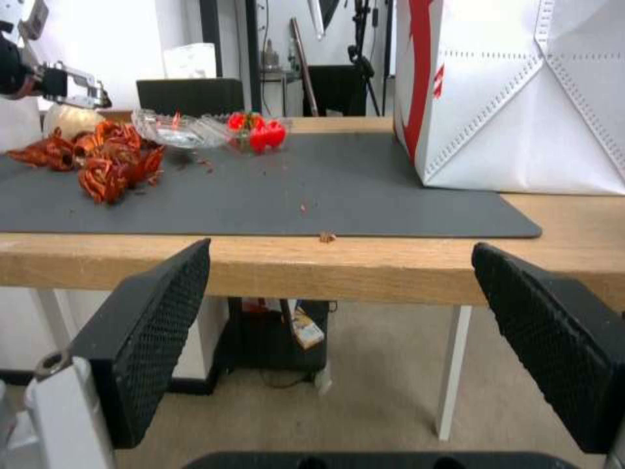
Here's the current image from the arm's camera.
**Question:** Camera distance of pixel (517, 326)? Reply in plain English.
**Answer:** From the lens, pixel (517, 326) is about 9.5cm away.

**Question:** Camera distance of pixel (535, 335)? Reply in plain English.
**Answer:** From the lens, pixel (535, 335) is about 8.7cm away.

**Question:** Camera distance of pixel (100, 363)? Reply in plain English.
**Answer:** From the lens, pixel (100, 363) is about 6.6cm away.

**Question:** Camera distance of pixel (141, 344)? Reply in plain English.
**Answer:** From the lens, pixel (141, 344) is about 7.4cm away.

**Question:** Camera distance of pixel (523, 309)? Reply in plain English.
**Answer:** From the lens, pixel (523, 309) is about 9.2cm away.

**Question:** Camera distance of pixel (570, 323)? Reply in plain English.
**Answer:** From the lens, pixel (570, 323) is about 7.6cm away.

